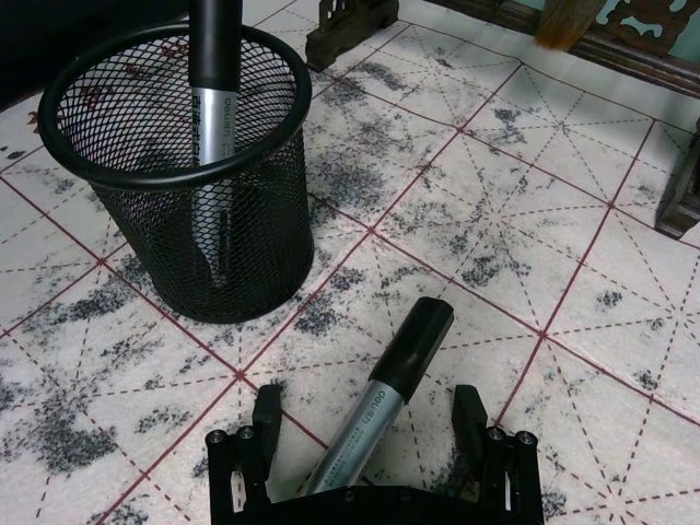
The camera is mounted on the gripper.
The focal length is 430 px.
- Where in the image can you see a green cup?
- I don't see the green cup anywhere in the frame.
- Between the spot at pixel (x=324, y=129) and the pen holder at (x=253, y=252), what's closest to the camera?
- The pen holder at (x=253, y=252).
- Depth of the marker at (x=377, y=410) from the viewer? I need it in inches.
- 6.6 inches.
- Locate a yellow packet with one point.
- I can't tell, because I don't see any yellow packet.
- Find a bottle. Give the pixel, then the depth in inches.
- I don't see a bottle.
